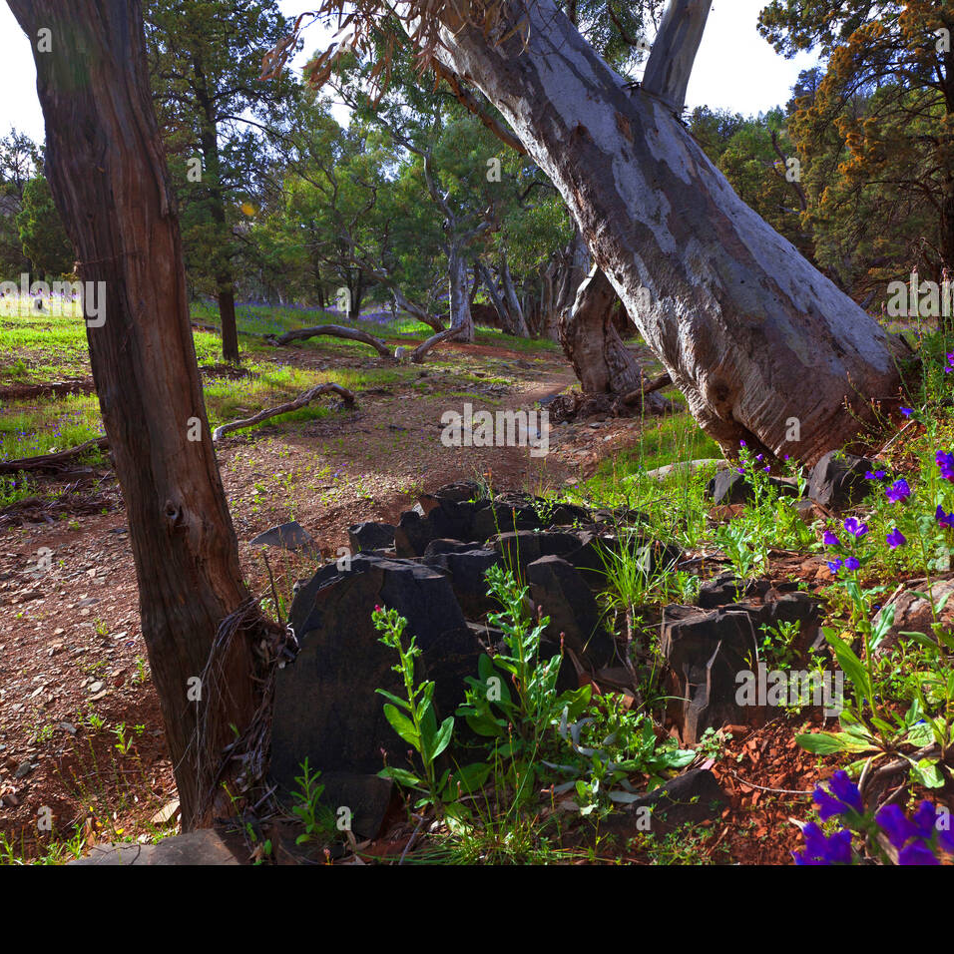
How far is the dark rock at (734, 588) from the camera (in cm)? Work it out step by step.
Opposite edges: (697, 598), (769, 581)
Real size: about 29.7 cm
Apparent size = sqrt((769 - 697)^2 + (598 - 581)^2) = 74 px
Focal length: about 670 px
Depth = focal length * real size / apparent size = 670 * 29.7 / 74 = 268.9 cm
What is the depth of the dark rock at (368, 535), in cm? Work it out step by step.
Opposite edges: (349, 537), (395, 533)
Real size: about 31.4 cm
Apparent size = sqrt((395 - 349)^2 + (537 - 533)^2) = 46 px
Depth = focal length * real size / apparent size = 670 * 31.4 / 46 = 457.3 cm
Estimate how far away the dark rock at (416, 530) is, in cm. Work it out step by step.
Opposite edges: (414, 509), (414, 557)
Real size: about 30.1 cm
Apparent size = 557 - 509 = 48 px
Depth = focal length * real size / apparent size = 670 * 30.1 / 48 = 420.1 cm
